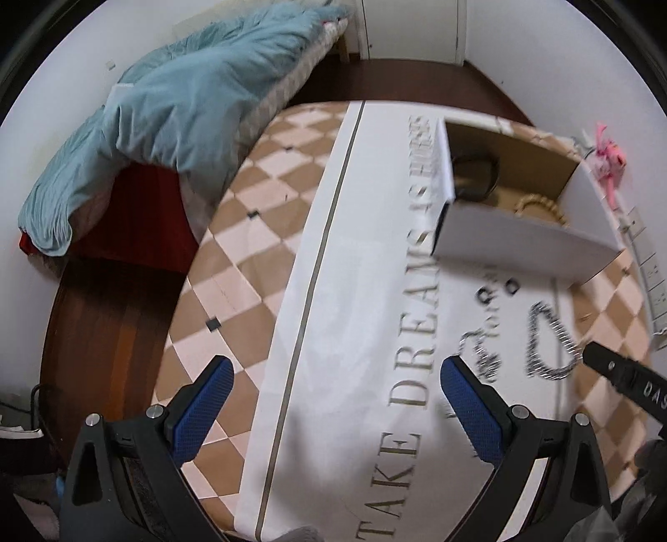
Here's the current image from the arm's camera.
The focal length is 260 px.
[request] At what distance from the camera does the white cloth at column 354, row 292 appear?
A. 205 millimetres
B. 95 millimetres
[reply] A.
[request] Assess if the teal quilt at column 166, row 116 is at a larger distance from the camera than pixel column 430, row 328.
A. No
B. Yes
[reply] B.
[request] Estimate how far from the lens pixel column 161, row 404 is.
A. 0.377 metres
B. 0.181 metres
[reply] B.
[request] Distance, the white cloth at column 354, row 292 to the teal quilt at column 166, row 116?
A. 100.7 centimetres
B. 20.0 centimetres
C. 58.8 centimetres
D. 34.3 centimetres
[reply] D.
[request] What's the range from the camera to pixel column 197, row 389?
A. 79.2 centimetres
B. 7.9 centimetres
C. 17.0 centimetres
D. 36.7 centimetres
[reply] B.
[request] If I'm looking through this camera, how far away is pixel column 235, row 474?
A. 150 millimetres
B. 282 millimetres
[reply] A.
